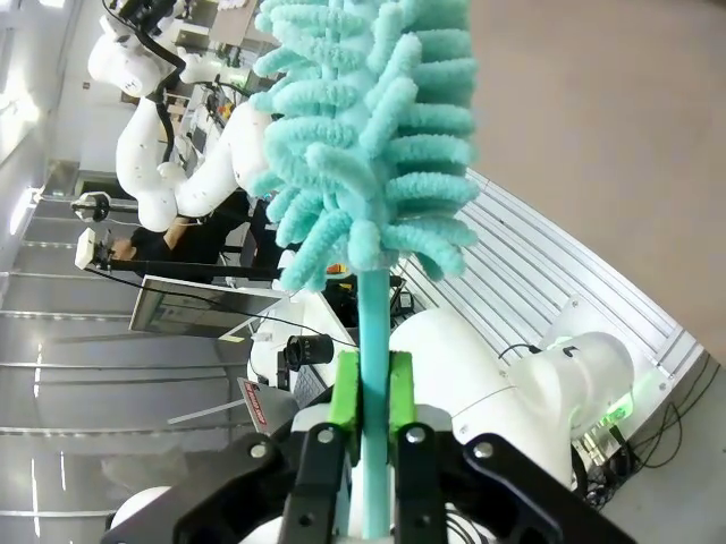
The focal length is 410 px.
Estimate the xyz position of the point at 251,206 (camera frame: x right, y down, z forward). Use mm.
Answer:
(-752, -494, 2671)

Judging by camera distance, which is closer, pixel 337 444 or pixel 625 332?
pixel 337 444

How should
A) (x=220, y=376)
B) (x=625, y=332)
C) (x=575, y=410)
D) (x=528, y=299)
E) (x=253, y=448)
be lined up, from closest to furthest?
(x=253, y=448) < (x=575, y=410) < (x=625, y=332) < (x=528, y=299) < (x=220, y=376)

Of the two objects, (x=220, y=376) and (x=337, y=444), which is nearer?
(x=337, y=444)

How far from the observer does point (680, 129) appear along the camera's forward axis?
37.3 cm

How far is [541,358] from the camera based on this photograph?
1.477 ft

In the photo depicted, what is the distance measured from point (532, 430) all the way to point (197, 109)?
323.8cm

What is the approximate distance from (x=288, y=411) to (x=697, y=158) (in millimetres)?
1088

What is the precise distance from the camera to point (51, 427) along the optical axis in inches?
81.85

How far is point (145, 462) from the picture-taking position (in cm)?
231.9

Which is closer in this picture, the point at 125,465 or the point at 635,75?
the point at 635,75

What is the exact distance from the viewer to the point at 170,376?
308.4cm

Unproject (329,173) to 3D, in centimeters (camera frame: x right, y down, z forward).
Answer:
(-0.8, -2.6, 10.0)

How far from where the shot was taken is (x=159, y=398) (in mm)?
2851

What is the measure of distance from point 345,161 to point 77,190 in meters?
6.252

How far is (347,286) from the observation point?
1.127 meters

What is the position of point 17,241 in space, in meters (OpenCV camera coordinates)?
(-3.704, -0.408, 3.269)

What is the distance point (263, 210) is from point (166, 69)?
1668 millimetres

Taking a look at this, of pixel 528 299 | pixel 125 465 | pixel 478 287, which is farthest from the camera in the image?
pixel 125 465

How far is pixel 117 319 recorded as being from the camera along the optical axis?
327.9 centimetres

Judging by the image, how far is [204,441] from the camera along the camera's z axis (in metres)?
2.730

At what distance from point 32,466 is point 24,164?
3564 millimetres

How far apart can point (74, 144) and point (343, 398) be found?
686.4 centimetres
